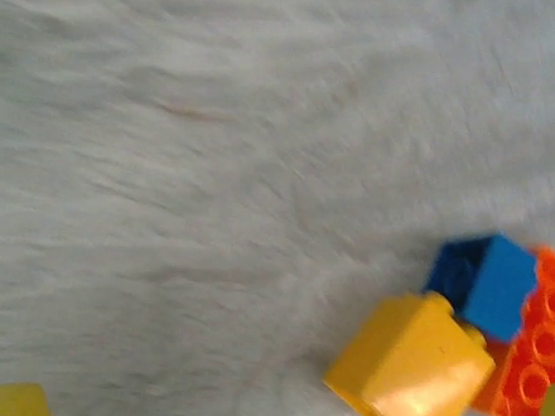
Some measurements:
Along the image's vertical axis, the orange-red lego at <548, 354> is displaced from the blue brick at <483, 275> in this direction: down.
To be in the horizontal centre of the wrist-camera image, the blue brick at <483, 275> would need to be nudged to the left.
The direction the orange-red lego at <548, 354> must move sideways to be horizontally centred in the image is left.
